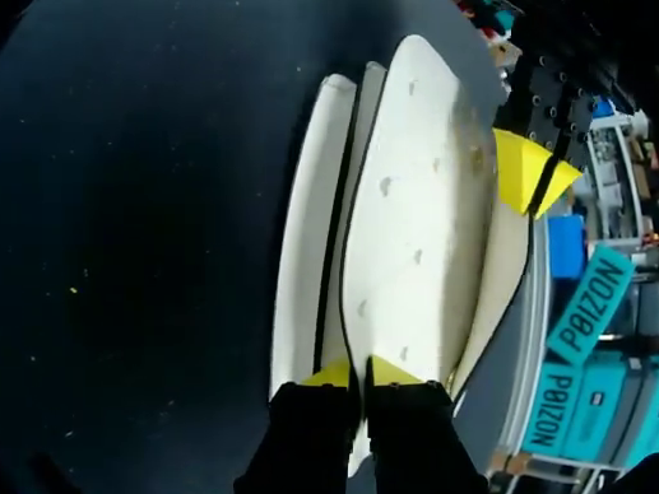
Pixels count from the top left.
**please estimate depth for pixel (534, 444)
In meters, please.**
0.523 meters, roughly.

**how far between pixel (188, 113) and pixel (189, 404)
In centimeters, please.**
My estimate is 14.0 centimeters.

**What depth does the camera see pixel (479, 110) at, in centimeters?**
Somewhere near 31.9 centimeters.

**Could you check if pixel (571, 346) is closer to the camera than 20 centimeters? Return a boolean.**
false

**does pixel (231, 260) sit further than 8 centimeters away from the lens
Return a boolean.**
true

